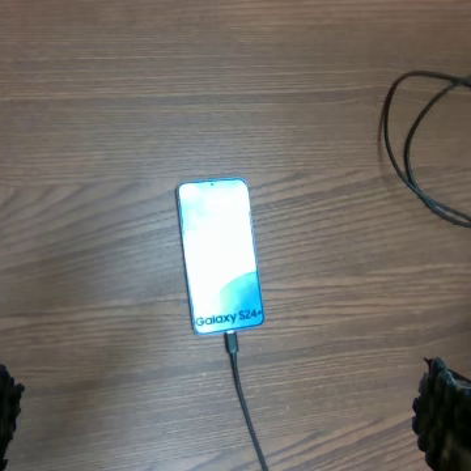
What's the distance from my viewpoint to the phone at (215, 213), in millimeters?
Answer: The depth is 446 millimeters.
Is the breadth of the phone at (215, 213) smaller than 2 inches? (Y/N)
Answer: N
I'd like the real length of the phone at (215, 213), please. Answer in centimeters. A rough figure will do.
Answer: Probably 16 centimeters.
